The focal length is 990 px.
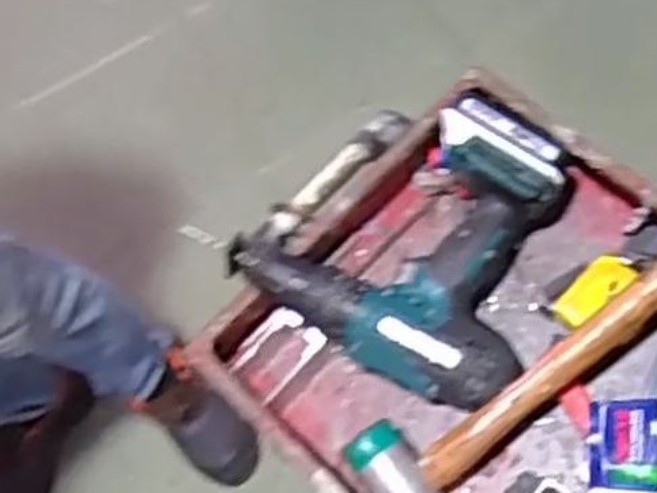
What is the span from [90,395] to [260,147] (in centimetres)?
50.5

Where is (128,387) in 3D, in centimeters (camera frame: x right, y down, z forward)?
(-26.1, 18.8, 146.8)

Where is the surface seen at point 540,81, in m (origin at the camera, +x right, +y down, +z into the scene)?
(0.346, -0.271, 1.585)

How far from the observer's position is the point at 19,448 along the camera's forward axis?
155.4 centimetres

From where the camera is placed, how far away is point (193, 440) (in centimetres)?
152.3

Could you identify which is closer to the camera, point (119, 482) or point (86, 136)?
point (119, 482)

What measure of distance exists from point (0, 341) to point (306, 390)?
0.42 metres

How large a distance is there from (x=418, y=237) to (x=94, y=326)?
20.41 inches

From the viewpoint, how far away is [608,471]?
715 mm

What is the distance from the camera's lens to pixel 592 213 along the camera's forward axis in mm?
848

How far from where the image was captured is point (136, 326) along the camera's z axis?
4.432 feet

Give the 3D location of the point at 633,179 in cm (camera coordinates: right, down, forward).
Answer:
(25.0, -5.4, 78.7)

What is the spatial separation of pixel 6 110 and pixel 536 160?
3.848ft

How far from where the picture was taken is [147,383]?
147.4cm

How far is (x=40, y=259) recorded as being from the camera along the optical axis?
119.3 centimetres

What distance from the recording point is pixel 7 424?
153.1cm

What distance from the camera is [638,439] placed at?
705mm

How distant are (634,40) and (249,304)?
0.93 metres

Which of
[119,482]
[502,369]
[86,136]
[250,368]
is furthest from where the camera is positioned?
[86,136]

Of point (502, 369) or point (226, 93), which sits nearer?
point (502, 369)

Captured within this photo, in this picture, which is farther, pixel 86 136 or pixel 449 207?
pixel 86 136

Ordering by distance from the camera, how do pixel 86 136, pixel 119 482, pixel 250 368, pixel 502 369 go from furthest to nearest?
pixel 86 136 > pixel 119 482 > pixel 250 368 > pixel 502 369

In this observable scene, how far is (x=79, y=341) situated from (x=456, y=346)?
0.62m
